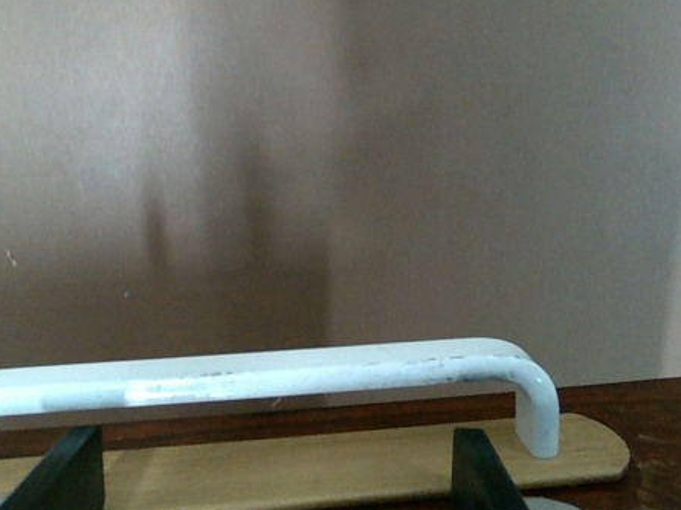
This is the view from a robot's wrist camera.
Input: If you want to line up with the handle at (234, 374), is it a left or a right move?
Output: Left.
